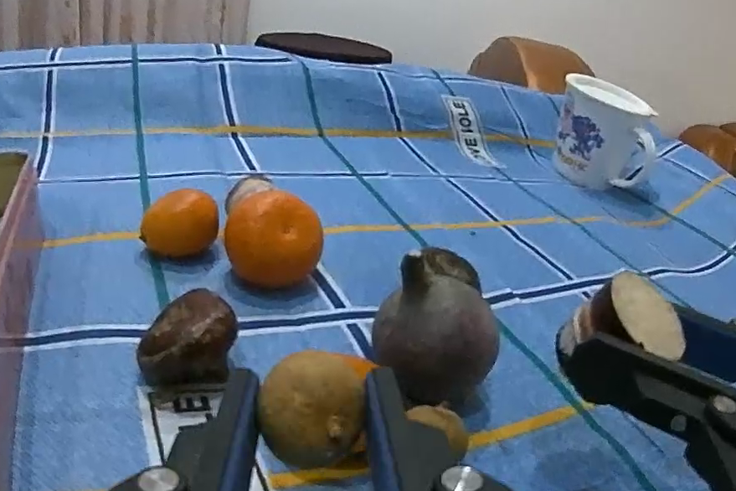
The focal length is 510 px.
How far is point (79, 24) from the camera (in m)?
1.239
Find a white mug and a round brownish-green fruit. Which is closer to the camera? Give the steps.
White mug: pixel (602, 121), depth ≈ 42.3 cm
Round brownish-green fruit: pixel (309, 405), depth ≈ 10.5 cm
Compare the depths: 10.5 < 42.3
Closer: round brownish-green fruit
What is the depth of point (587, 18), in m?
2.154
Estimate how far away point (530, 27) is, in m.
2.249
